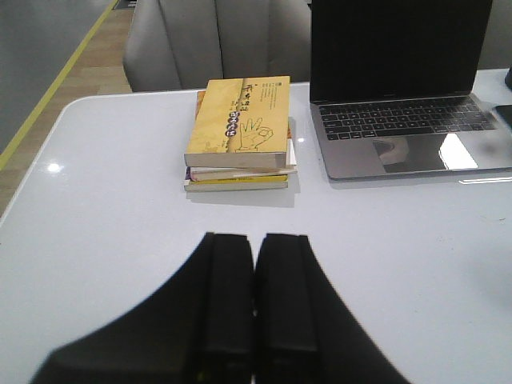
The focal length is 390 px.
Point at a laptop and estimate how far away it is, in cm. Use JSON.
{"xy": [397, 112], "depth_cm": 69.5}
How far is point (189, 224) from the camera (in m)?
0.538
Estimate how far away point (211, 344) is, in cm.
7.2
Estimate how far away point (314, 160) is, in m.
0.625
